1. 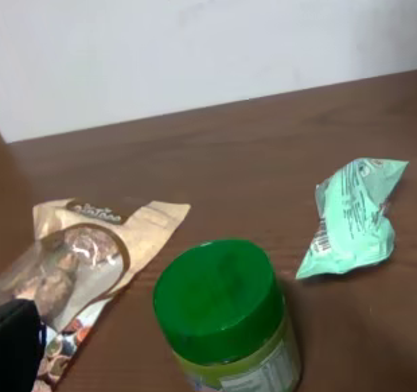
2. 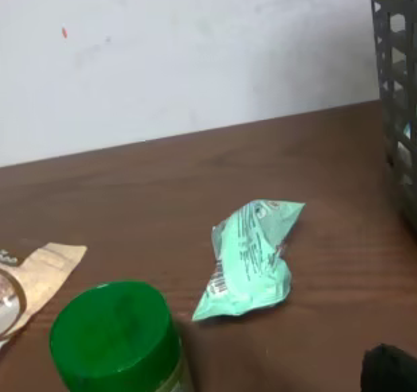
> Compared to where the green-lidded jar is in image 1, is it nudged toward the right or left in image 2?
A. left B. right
A. left
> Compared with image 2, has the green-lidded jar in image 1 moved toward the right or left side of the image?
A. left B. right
B. right
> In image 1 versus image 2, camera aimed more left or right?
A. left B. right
A. left
